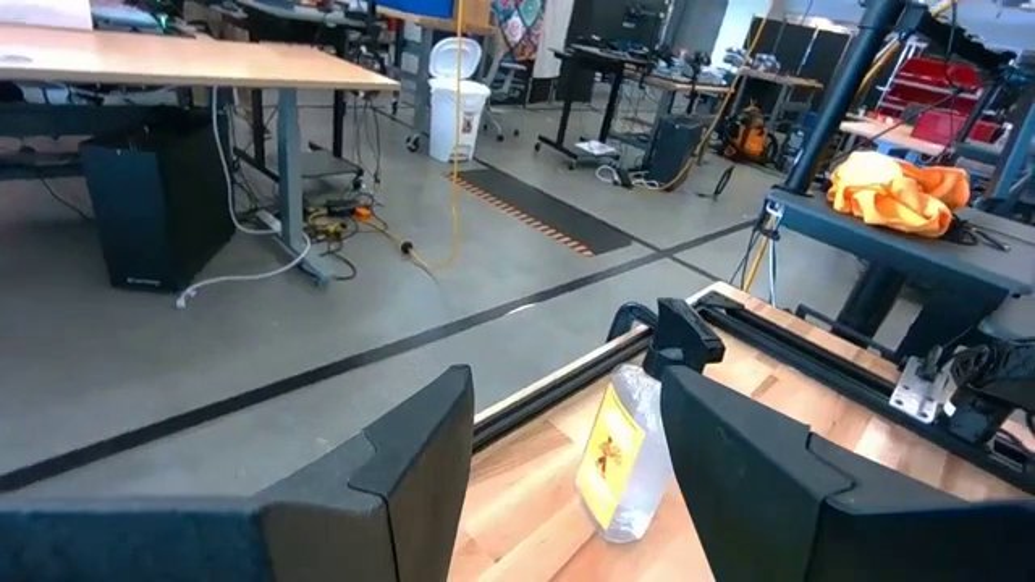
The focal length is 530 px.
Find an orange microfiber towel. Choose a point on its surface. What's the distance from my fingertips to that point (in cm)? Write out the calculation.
Where the fingertips would meet: at (570, 388), depth ≈ 11.0 cm
Orange microfiber towel: at (903, 196), depth ≈ 97.7 cm
Ahead = object depth - fingertip depth = 97.7 - 11.0 = 86.7 cm
Right of the fingertips ≈ 70.7 cm
Down from the fingertips ≈ -20.8 cm
Distance = sqrt(ahead^2 + right^2 + down^2) = sqrt(86.7^2 + 70.7^2 + (-20.8)^2) = 113.8 cm
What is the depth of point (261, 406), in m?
1.659
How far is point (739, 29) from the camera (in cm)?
519.4
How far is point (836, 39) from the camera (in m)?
5.237
